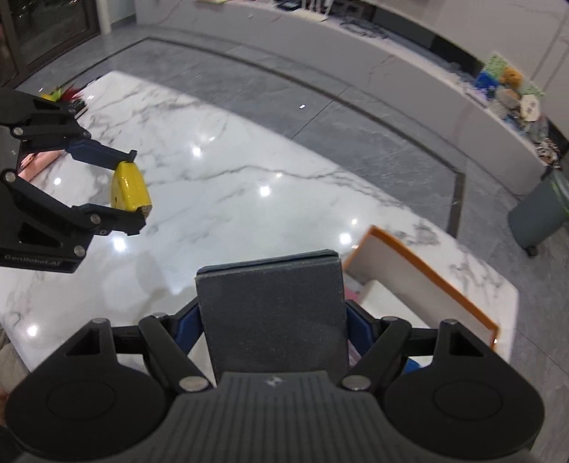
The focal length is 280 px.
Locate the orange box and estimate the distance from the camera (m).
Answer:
(428, 273), 0.256 m

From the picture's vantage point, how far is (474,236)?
3.132 ft

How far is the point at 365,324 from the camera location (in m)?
0.099

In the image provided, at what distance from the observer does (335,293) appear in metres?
0.113

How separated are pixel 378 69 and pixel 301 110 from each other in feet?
1.679

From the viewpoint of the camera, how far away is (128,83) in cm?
49.4

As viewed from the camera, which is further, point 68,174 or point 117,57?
point 117,57

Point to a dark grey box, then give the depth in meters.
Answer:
(273,314), 0.112 meters

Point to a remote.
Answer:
[77,107]

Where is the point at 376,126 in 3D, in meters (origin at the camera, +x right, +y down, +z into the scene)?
(0.441, -0.501, 1.212)

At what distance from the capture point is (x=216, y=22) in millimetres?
1461

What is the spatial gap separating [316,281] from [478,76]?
5.531 ft

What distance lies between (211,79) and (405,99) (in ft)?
3.345

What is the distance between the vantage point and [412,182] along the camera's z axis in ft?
3.435

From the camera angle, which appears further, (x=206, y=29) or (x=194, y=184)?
(x=206, y=29)

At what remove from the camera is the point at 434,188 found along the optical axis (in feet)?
3.462

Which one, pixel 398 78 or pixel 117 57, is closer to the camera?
pixel 398 78

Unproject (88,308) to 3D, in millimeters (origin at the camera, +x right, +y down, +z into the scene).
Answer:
(-229, 89, 257)

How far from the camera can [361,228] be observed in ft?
1.223

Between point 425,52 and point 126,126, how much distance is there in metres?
1.592
